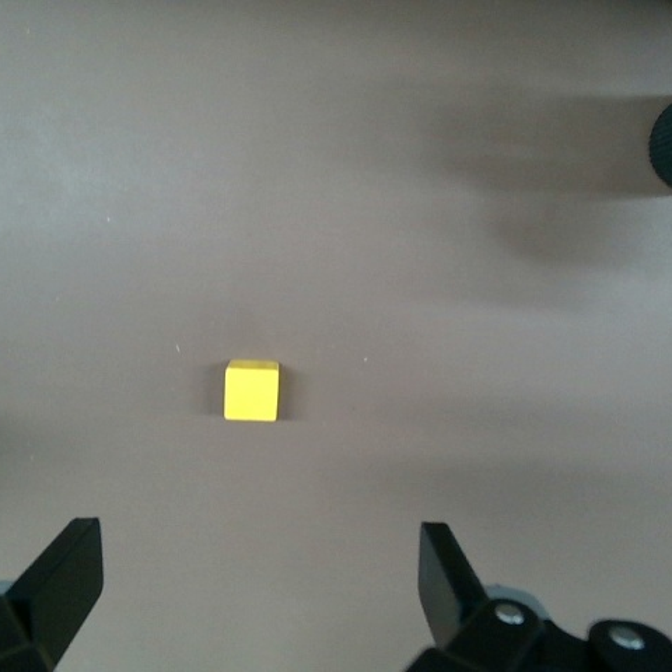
**What's the distance to the block from the camera position (cm)? No need to be exact.**
51 centimeters.

**The block: how wide (cm)? No need to be exact.**
5 centimeters.

